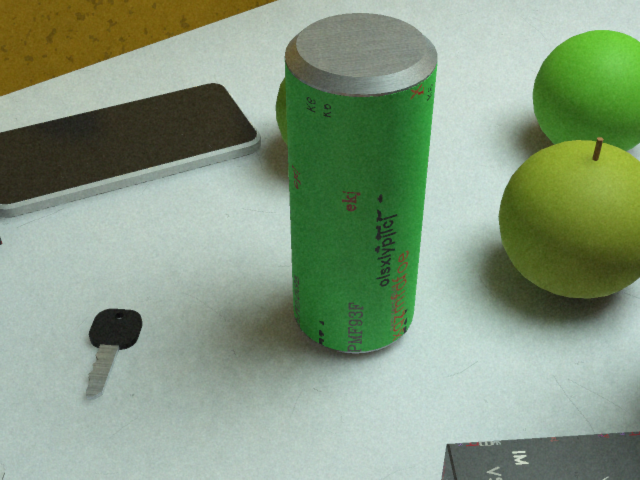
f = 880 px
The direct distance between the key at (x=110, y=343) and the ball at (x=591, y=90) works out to 259 mm.
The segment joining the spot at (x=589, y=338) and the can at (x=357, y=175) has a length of 142 mm.
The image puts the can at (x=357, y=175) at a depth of 309 mm.
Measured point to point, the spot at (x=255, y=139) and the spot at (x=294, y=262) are 139 mm apart.
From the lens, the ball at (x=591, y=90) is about 435 mm away.
